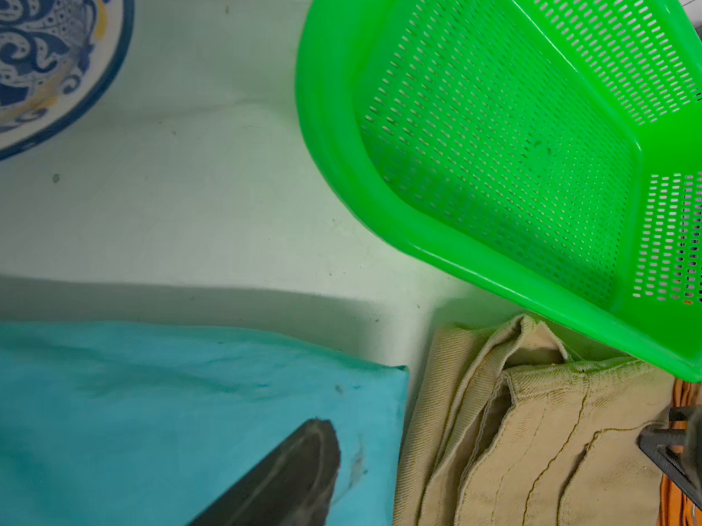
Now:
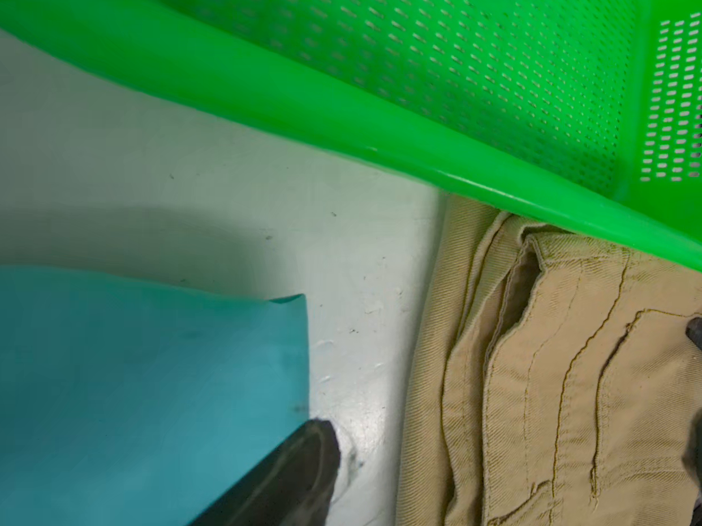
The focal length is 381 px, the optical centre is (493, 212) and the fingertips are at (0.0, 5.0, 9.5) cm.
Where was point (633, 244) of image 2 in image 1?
[626, 351]
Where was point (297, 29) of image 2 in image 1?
[417, 179]
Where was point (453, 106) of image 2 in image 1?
[503, 232]
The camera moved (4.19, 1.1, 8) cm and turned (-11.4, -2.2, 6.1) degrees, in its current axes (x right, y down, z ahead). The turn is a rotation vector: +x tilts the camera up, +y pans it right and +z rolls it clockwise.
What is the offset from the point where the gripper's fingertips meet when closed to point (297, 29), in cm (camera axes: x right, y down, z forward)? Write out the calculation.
Match in image 1: (417, 179)
Lens distortion: small
Without the rotation = (417, 179) rotated by (11.4, 2.2, -6.1) degrees = (422, 109)
Parallax in x = 422 - 297 = 125 px
Pixels from centre = 422 - 493 = -71 px
Depth = (focal length * move right - pixels from centre * move ahead) / parallax = (381 * 4.19 - (-71) * 8) / 125 = (1596.39 - (-568)) / 125 = 2164.39 / 125 = 17.3 cm
Right of the camera: about -8.9 cm
Down from the camera: about -7.9 cm
From the fingertips = (right, down, depth) - fingertips = (-8.9, -7.9, 17.3) - (0.0, 5.0, 9.5) = (-8.9, -12.9, 7.8) cm
Would the fingertips close on that exact spot? no
